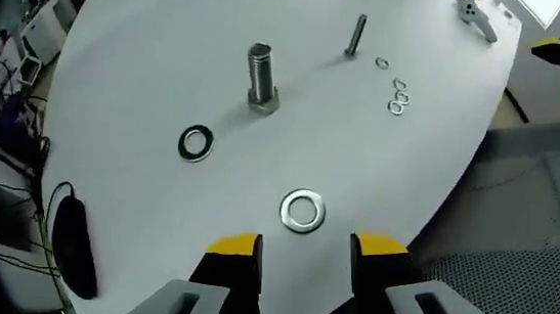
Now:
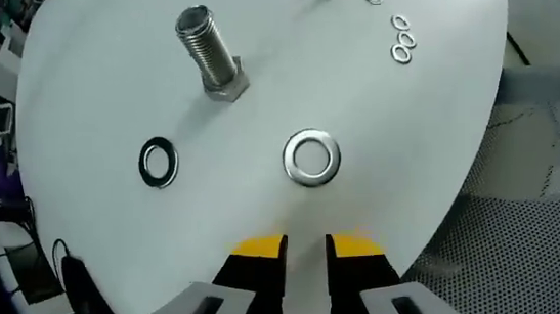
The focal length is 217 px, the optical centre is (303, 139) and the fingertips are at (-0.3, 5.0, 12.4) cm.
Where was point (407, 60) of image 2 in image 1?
[400, 113]
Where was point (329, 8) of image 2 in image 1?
[347, 66]
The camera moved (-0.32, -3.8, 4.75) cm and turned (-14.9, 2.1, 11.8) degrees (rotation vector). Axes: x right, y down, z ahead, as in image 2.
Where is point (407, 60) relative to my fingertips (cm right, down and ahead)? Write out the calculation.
Match in image 1: (400, 113)
Lens distortion: too large to triangulate
Depth ≈ 15.7 cm
Right of the camera ≈ 8.7 cm
Down from the camera ≈ -6.5 cm
From the fingertips = (right, down, depth) − fingertips = (8.7, -6.5, 15.7) − (-0.3, 5.0, 12.4) = (9.0, -11.5, 3.3) cm
Between the fingers? no
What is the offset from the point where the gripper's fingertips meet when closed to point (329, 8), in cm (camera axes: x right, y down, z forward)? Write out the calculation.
Match in image 1: (347, 66)
Lens distortion: too large to triangulate
Depth ≈ 16.2 cm
Right of the camera ≈ 2.3 cm
Down from the camera ≈ -11.3 cm
From the fingertips = (right, down, depth) − fingertips = (2.3, -11.3, 16.2) − (-0.3, 5.0, 12.4) = (2.6, -16.3, 3.8) cm
Between the fingers? no
